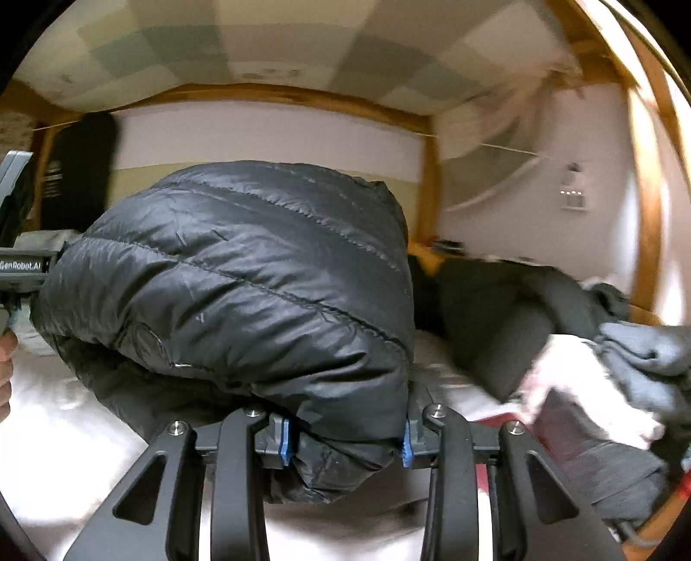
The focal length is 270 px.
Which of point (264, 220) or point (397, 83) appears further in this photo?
point (397, 83)

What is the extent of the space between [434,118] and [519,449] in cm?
132.2

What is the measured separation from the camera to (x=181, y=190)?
0.262ft

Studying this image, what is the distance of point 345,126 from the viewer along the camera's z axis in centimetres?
103.1

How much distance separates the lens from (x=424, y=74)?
0.608 m

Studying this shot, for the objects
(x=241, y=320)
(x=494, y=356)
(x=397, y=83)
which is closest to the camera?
(x=241, y=320)

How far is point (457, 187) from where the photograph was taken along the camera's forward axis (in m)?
0.933

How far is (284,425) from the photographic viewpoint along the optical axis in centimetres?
7.4

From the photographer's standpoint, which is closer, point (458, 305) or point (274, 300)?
point (274, 300)

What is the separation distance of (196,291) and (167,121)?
1.255 m

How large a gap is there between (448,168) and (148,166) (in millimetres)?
1284

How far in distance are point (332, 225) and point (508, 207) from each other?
925mm

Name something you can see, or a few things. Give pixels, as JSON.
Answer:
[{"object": "bed", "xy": [55, 422]}]

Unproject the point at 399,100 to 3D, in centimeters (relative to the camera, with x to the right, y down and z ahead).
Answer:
(22.3, -78.6, 87.0)

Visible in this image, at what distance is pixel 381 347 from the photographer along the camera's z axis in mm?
74

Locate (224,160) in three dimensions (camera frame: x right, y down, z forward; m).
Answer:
(-0.500, -0.541, 0.919)

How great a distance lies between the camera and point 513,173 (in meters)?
0.665

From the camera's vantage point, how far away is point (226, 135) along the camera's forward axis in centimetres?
88.9
